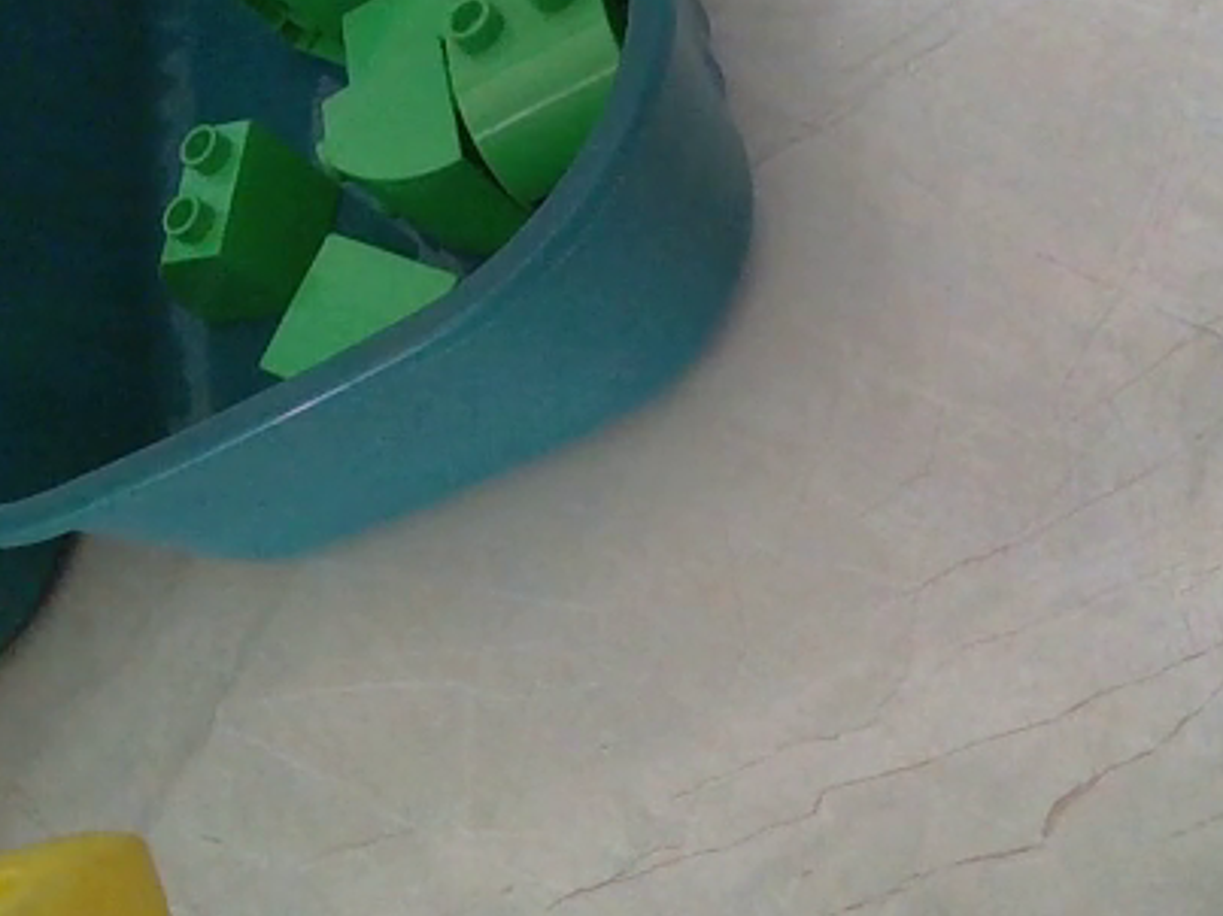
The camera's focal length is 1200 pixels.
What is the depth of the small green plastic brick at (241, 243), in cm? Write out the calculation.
True span ≈ 4.2 cm
Endpoints: (223, 320), (269, 135)
Span in pixels = sqrt((269 - 223)^2 + (320 - 135)^2) = 191 px
Depth = focal length * true span / span in pixels = 1200 * 4.2 / 191 = 26.4 cm
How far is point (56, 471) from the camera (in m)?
0.227
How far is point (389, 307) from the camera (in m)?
0.230
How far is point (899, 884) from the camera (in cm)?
17.6
